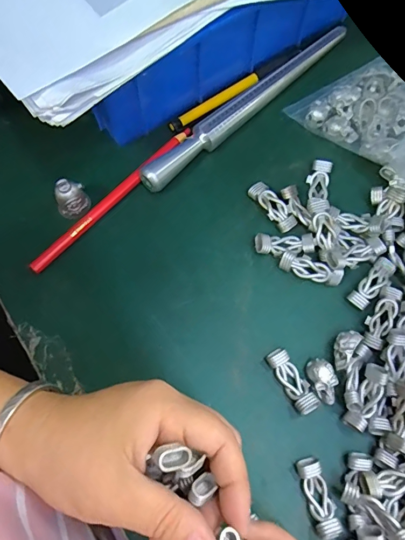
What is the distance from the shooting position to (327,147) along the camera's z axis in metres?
0.350

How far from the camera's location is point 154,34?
0.265 m

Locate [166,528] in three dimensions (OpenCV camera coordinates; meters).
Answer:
(-0.016, 0.116, 0.185)

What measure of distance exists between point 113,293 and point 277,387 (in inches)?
5.39

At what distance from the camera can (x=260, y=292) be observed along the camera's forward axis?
1.027 ft

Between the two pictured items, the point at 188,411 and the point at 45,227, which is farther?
the point at 45,227

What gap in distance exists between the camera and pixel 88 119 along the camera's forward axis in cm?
34.7

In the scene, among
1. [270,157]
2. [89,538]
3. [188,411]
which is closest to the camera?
[188,411]

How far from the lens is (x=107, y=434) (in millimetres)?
190

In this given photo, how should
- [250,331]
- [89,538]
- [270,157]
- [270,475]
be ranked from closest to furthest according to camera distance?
1. [89,538]
2. [270,475]
3. [250,331]
4. [270,157]

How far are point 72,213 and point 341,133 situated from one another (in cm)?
22.7

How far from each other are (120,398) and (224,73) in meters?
0.273

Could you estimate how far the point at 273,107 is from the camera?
361 millimetres

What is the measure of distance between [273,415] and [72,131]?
0.905 ft

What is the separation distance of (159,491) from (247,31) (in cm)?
31.5

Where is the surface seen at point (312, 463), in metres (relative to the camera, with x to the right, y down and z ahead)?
(0.070, 0.124, 0.266)

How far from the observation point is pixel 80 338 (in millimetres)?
299

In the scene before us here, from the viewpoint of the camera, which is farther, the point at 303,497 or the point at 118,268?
the point at 118,268

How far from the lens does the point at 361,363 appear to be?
28.8 cm

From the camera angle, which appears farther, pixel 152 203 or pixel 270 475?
pixel 152 203

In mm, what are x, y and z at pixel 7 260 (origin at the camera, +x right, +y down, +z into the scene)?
(-151, -8, 319)

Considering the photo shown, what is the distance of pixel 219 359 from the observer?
11.74 inches

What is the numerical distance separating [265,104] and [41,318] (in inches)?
9.97
